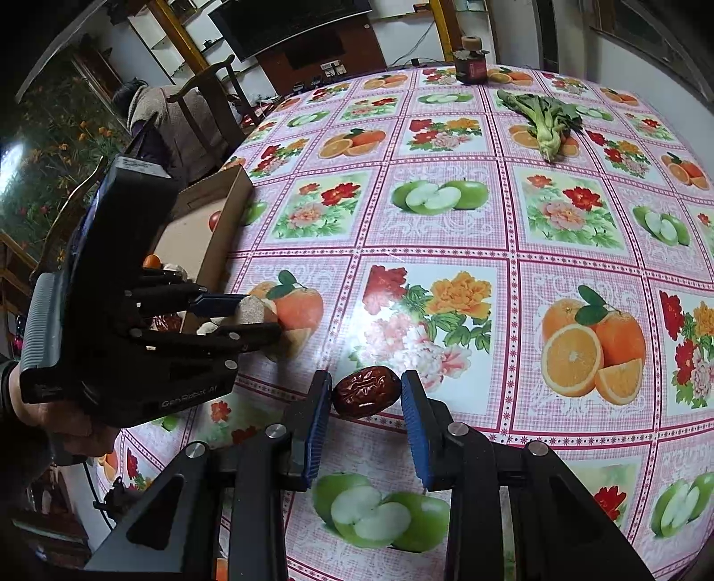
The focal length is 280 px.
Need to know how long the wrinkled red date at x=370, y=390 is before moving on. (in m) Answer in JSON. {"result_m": 0.032}
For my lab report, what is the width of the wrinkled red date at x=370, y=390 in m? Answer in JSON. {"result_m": 0.021}
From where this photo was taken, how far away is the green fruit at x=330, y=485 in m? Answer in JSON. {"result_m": 0.146}
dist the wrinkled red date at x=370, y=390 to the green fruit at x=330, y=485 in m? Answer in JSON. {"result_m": 0.086}
